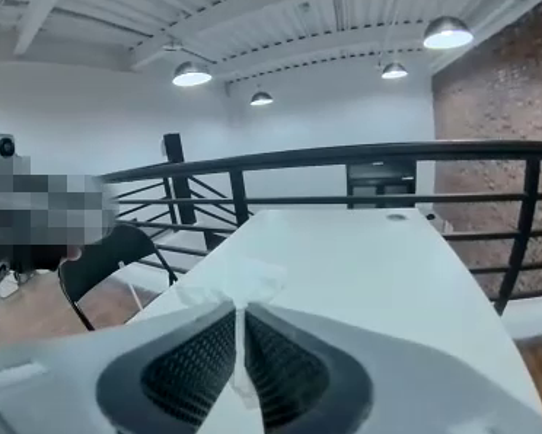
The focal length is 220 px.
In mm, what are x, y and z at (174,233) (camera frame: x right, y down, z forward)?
(-1216, 229, 2617)

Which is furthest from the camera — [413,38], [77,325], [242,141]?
[242,141]

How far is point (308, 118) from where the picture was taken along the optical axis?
5564 mm

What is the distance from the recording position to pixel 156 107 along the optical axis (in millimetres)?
3499

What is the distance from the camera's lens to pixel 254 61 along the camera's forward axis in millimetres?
3908

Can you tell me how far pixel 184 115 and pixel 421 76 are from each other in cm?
588.2

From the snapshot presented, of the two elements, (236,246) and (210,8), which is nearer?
(236,246)

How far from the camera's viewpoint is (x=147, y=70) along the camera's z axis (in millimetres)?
3135

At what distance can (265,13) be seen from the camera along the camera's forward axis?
8.192 feet

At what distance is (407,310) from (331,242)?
285 mm

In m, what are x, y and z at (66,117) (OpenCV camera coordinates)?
(-2.777, -1.329, 2.063)

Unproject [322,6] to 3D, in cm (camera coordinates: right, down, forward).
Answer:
(87.3, -306.4, 242.9)

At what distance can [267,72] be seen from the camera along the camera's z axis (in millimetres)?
5286

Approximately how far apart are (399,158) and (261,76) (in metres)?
5.878

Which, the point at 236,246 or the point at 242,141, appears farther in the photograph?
the point at 242,141

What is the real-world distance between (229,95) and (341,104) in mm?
3185

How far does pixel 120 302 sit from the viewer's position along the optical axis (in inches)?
63.27

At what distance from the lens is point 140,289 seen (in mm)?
1684

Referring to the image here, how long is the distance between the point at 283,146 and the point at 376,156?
5.444m

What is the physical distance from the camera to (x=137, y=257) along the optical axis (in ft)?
2.855

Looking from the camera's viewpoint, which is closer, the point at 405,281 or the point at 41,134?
the point at 405,281

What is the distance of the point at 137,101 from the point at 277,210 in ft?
12.354

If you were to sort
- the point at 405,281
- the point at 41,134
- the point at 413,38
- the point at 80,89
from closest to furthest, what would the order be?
the point at 405,281
the point at 41,134
the point at 80,89
the point at 413,38
